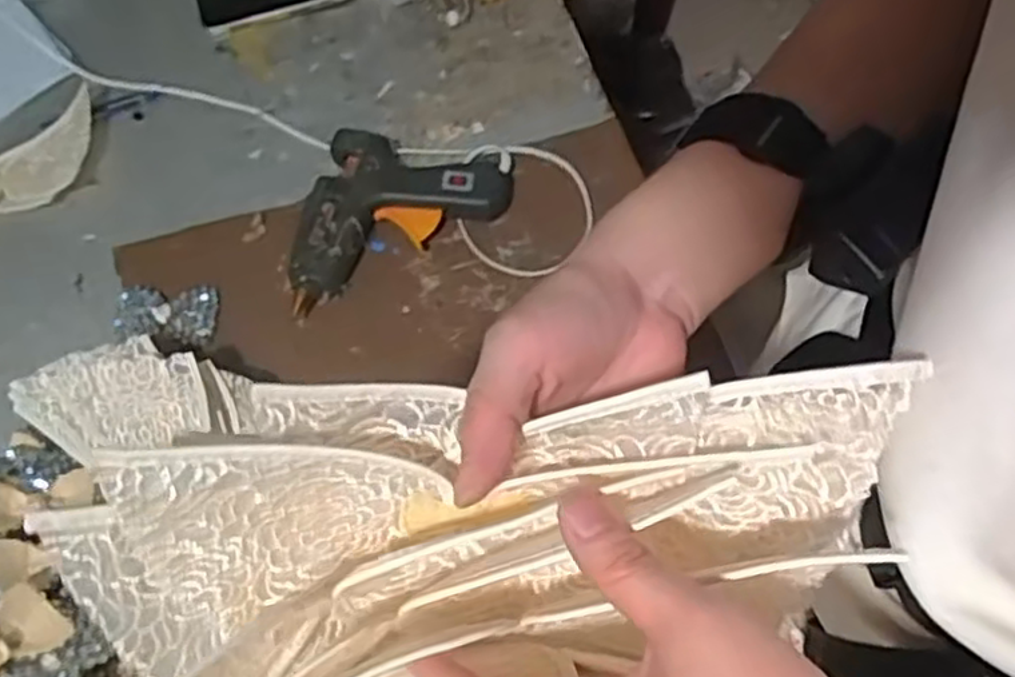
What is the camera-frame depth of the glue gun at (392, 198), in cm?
76.0
